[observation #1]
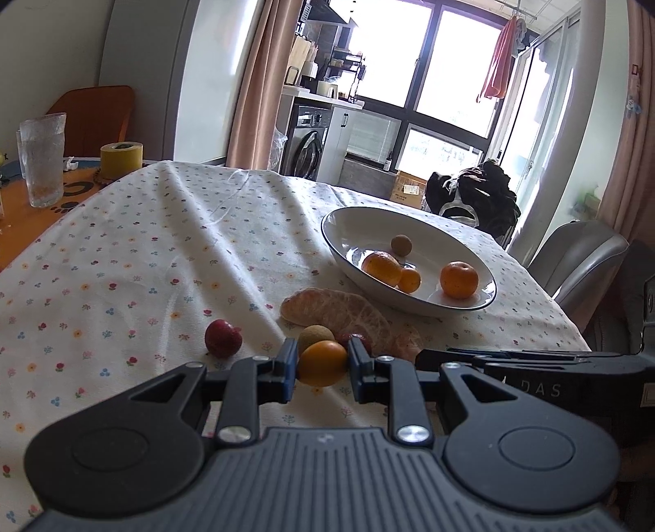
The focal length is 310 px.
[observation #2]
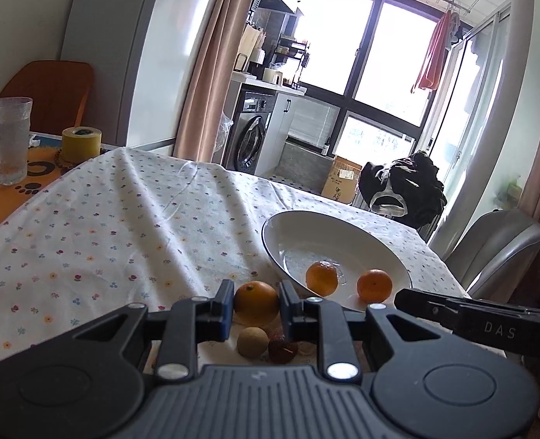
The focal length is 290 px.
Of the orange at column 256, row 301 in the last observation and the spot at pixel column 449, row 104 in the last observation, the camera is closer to the orange at column 256, row 301 in the last observation.
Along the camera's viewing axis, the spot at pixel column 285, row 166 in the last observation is 2982 mm out.
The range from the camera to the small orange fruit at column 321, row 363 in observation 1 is 126 mm.
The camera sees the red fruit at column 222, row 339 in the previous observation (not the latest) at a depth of 184 mm.
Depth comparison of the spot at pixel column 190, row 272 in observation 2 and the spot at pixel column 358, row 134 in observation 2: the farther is the spot at pixel column 358, row 134 in observation 2.
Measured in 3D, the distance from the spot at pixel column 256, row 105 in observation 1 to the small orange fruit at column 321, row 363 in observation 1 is 1257 mm.
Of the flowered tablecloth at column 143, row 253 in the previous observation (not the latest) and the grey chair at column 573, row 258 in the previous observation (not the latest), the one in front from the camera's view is the flowered tablecloth.
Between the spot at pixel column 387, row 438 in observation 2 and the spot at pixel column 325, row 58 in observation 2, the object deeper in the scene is the spot at pixel column 325, row 58 in observation 2.
